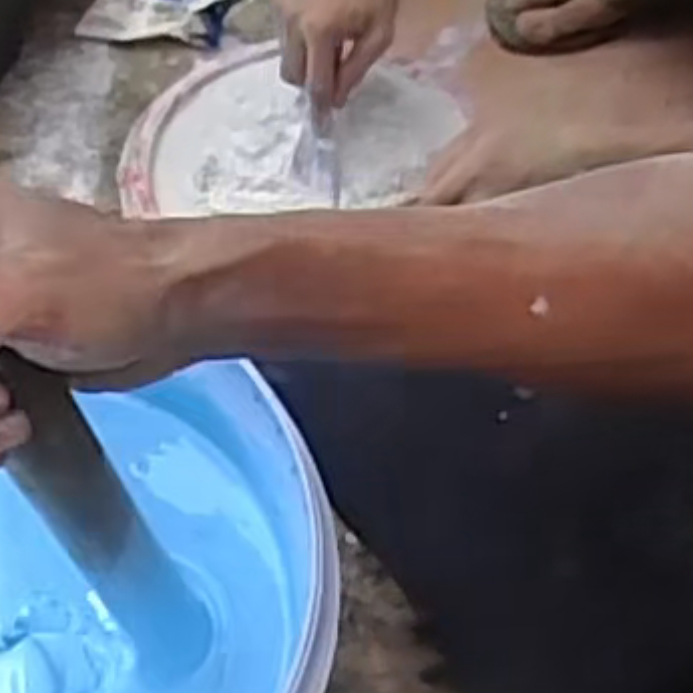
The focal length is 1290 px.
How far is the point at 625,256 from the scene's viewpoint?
43.5cm

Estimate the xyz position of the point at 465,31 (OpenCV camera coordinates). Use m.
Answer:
(0.109, -0.295, 1.248)

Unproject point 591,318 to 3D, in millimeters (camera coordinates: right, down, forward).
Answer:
(81, -9, 441)

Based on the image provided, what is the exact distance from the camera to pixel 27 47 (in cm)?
118.1

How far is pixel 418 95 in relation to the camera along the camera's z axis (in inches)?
45.18

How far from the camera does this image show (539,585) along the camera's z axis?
59.7 cm

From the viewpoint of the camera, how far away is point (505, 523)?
617 mm

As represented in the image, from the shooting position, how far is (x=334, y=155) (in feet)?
3.517

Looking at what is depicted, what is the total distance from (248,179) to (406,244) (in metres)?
0.670

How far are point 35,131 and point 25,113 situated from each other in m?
0.023

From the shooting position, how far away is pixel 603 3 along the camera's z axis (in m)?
1.206

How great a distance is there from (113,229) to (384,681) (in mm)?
553

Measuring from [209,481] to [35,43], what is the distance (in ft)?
2.352

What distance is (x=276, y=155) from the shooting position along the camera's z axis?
1.083m

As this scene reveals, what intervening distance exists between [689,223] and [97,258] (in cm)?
20.2

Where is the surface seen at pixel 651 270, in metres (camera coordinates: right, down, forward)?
(0.100, -0.025, 0.438)

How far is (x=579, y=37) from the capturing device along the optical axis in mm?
1212
